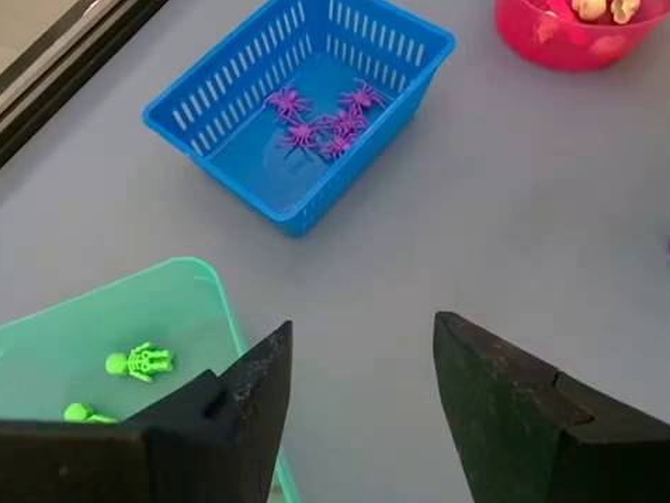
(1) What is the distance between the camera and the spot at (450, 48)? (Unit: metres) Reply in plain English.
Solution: In this image, the depth of the spot at (450, 48) is roughly 0.261 m.
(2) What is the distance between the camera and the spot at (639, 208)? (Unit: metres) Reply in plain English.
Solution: In this image, the depth of the spot at (639, 208) is roughly 0.280 m.
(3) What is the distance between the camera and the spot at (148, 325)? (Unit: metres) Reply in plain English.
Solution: In this image, the depth of the spot at (148, 325) is roughly 0.243 m.
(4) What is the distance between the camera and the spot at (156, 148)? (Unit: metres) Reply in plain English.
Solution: In this image, the depth of the spot at (156, 148) is roughly 0.309 m.
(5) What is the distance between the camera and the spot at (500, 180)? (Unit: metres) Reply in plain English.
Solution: In this image, the depth of the spot at (500, 180) is roughly 0.291 m.
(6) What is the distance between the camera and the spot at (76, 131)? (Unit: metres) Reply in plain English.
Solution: In this image, the depth of the spot at (76, 131) is roughly 0.317 m.
